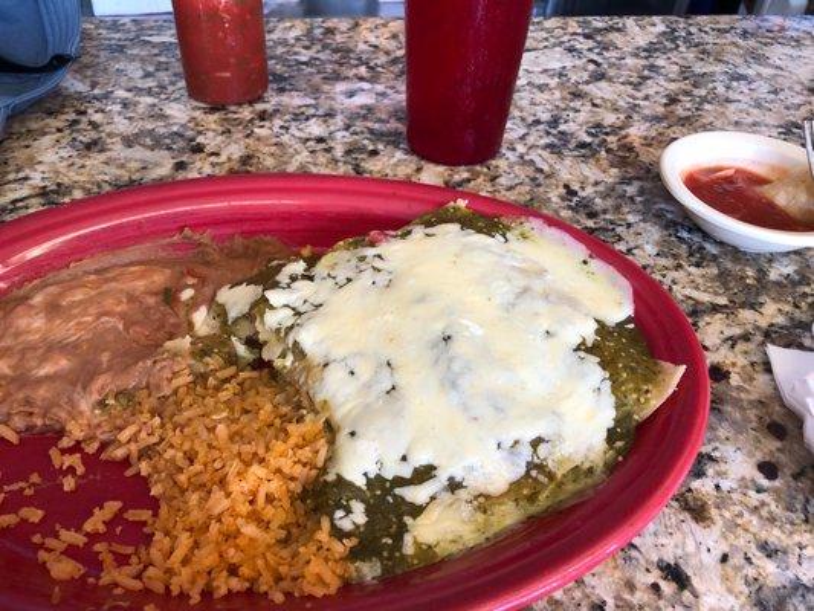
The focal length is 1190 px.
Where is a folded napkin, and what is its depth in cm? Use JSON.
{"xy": [796, 384], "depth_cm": 51.4}
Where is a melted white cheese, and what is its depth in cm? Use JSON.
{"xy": [454, 352], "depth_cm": 46.7}
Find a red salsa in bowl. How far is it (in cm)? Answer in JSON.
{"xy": [741, 197], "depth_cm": 62.0}
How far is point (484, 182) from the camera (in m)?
0.662
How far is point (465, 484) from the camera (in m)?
0.446
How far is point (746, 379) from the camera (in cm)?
53.4
